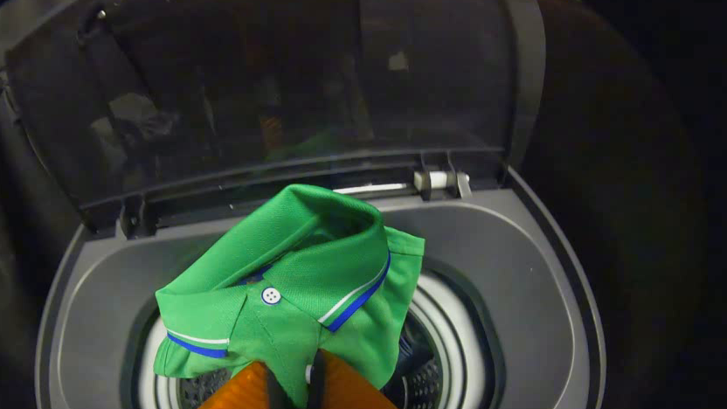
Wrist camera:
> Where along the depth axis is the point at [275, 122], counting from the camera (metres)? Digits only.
0.178
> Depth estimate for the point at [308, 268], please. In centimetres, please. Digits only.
11.0
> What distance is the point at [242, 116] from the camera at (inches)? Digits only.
6.7
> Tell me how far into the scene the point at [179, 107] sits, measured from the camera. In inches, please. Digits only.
6.1
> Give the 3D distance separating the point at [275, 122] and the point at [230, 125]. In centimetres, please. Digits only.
3.2
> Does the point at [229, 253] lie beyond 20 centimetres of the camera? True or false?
false
